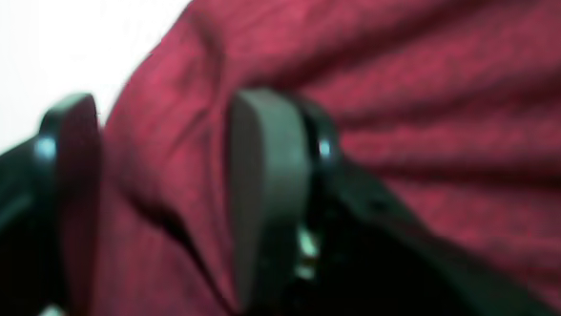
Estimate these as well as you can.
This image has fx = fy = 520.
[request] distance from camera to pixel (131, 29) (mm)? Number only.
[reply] 138
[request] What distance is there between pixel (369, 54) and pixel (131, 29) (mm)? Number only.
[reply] 63
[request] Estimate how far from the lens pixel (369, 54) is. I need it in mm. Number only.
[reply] 132
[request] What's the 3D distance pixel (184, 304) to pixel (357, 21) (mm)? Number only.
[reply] 78
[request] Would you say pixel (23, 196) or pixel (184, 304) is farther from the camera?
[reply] pixel (184, 304)
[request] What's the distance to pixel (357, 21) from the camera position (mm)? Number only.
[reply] 131
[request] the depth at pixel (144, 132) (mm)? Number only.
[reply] 117
